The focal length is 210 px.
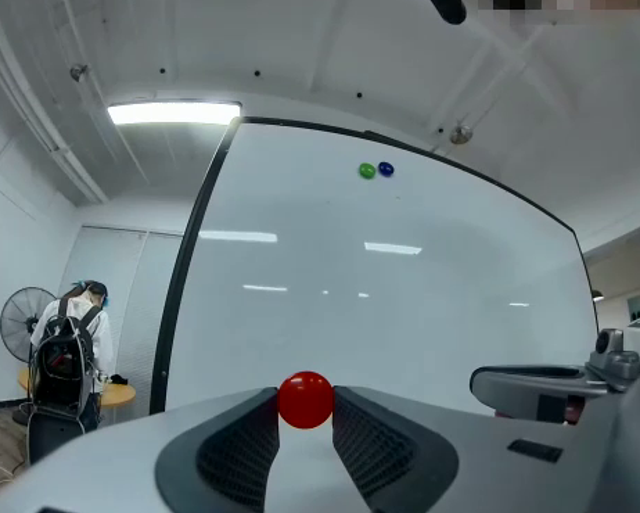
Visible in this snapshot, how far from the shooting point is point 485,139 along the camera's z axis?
2.05 meters

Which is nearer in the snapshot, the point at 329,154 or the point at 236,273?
the point at 236,273

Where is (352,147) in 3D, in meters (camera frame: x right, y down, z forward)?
(0.060, -0.201, 0.368)

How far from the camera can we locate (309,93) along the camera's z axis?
1935 millimetres

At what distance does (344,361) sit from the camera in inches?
8.46

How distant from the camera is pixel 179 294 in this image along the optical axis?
213 mm

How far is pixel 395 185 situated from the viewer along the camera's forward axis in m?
0.35

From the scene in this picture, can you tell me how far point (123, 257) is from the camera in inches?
67.94

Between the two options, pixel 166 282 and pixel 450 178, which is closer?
pixel 450 178

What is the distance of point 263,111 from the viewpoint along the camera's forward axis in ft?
6.64

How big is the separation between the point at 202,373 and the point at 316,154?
35.8cm

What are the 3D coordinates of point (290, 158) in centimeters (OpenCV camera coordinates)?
(-4.7, -16.1, 32.9)

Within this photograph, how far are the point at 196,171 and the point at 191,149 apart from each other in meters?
0.28

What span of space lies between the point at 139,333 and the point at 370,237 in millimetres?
2205

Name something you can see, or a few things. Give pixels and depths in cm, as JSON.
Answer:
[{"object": "green magnet", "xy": [366, 171], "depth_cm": 33.6}, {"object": "round red magnet", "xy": [306, 400], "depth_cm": 9.6}]

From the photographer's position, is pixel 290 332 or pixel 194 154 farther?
pixel 194 154

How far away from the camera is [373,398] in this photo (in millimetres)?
82

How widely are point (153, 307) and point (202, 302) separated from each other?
2.03 m
